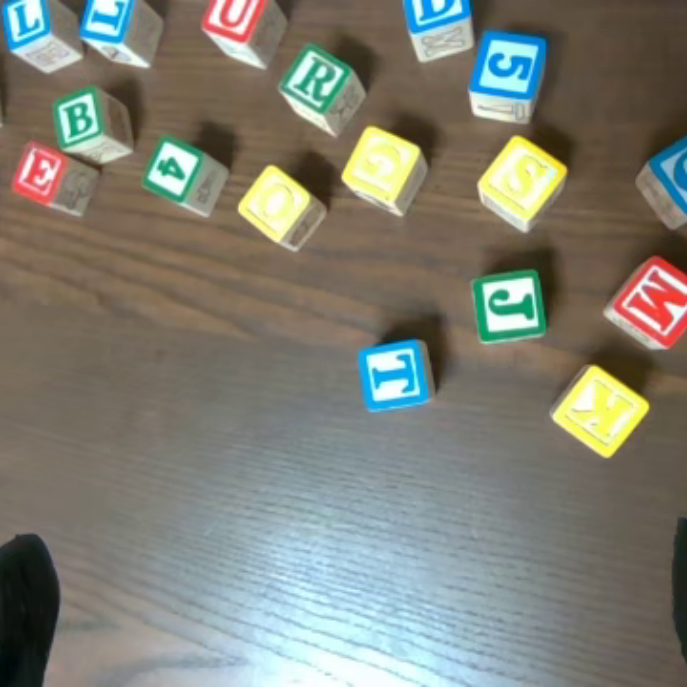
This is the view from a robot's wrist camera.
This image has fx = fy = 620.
**am I lined up on the blue-lettered cube located at x=395, y=363 to within 2.8 cm
a: Yes
b: No**
b

**How far should the hand move laterally to line up with the yellow block located at x=598, y=411?
a: left: 10.8 cm
b: right: 10.8 cm**
b

**How far must you still advance to be level with the blue-lettered cube located at x=395, y=363?
a: 19.1 cm
b: 31.9 cm
c: 11.5 cm
d: 6.9 cm**
a

**Tell me the distance from the viewpoint to the yellow block located at x=598, y=411.
a: 44.7 cm
b: 27.0 cm**
b

